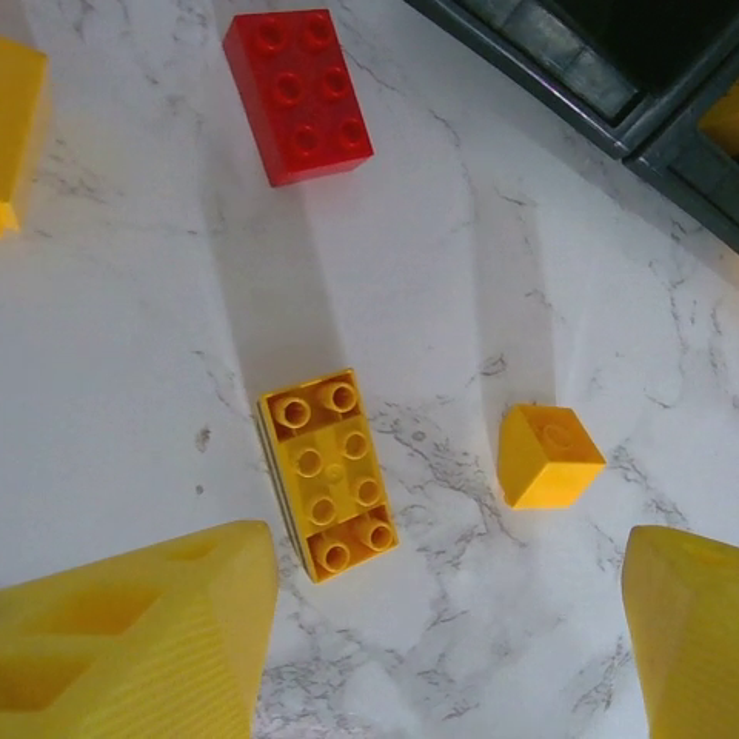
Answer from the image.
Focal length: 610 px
Q: Quick one: left or right to back the gripper off from the long yellow lego at (327,473)?
A: right
Q: From the red rectangular lego at (296,96), is the yellow cube lego at (550,453) down or up in the frame?
A: down
Q: Answer right or left: where is the long yellow lego at (327,473) relative to the yellow cube lego at (550,453) in the photo?
A: left
Q: Moving the yellow cube lego at (550,453) toward the red rectangular lego at (296,96): is that a move to the left or to the right in this view?
A: left
